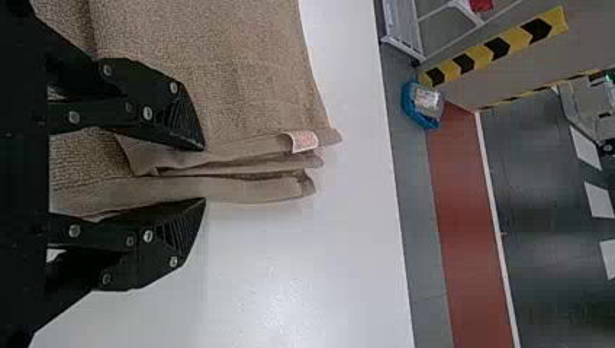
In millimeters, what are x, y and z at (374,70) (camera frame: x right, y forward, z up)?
(75, 374, 122)

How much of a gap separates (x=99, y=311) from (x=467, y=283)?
224.2 centimetres

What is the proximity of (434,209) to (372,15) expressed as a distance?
1.729m

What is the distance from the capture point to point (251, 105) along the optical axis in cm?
23.9

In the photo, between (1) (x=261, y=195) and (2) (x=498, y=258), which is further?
(2) (x=498, y=258)

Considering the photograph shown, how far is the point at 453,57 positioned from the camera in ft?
6.371

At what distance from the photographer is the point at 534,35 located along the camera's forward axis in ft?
5.394

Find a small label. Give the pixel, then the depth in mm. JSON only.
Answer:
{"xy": [303, 139], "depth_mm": 249}

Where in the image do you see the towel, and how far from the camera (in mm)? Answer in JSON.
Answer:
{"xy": [211, 87], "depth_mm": 228}

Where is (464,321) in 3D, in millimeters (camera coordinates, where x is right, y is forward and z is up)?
(927, 1897, -903)

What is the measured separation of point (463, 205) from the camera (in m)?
2.187

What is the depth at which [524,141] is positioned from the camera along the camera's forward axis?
345.0 centimetres

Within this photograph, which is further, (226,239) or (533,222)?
(533,222)

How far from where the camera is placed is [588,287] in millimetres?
3848

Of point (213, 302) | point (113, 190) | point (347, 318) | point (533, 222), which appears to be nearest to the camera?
point (113, 190)

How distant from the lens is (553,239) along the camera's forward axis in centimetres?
337.3

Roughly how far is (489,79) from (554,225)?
245.2 cm

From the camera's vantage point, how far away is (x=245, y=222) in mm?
231

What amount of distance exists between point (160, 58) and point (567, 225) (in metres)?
4.951
